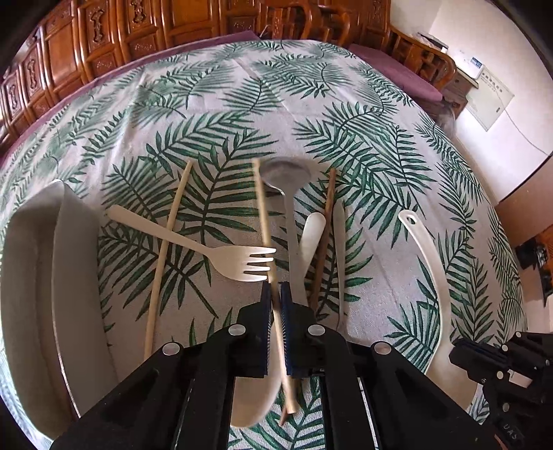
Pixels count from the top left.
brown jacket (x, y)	Not in this picture
